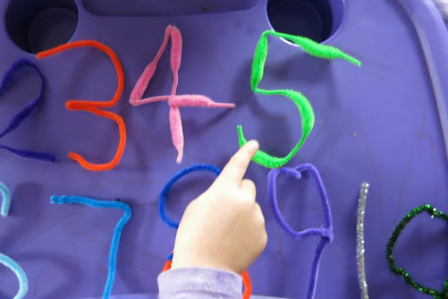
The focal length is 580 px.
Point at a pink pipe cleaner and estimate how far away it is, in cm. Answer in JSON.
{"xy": [173, 97], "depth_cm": 52.1}
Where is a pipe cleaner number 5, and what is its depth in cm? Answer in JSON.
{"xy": [289, 93], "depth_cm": 50.9}
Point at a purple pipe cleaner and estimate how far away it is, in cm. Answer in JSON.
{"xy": [306, 233], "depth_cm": 49.6}
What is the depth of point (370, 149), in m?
0.51
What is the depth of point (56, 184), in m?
0.53
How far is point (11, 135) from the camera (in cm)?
53.5
